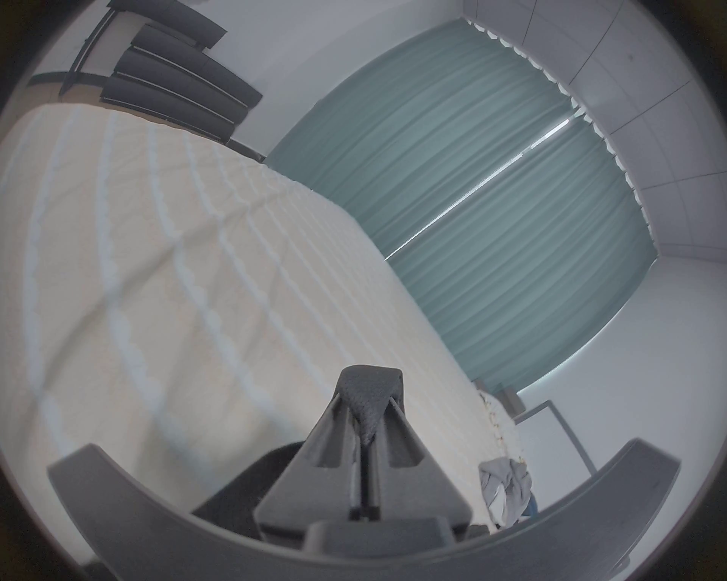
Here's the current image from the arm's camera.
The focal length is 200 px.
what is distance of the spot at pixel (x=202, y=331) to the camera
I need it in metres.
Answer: 0.140 metres.
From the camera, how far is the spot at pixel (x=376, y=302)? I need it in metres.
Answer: 0.580 metres.
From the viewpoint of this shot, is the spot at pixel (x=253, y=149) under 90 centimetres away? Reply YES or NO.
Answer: NO.
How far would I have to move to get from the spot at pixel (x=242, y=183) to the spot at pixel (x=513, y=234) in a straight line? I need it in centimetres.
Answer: 166.1 centimetres.
